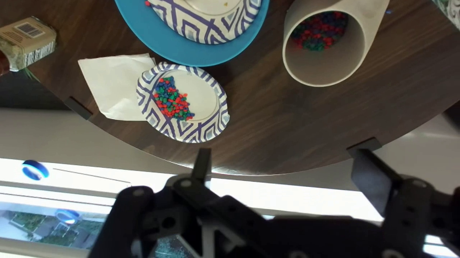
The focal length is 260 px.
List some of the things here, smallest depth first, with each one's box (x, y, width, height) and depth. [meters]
beige plastic cup: [282, 0, 107, 87], 0.305 m
blue plate: [115, 0, 154, 67], 0.321 m
patterned paper plate: [149, 0, 116, 44], 0.322 m
brown bottle: [0, 51, 10, 25], 0.339 m
patterned paper plate: [136, 62, 94, 81], 0.440 m
white paper napkin: [78, 54, 78, 67], 0.441 m
blue tape roll: [22, 160, 27, 21], 0.988 m

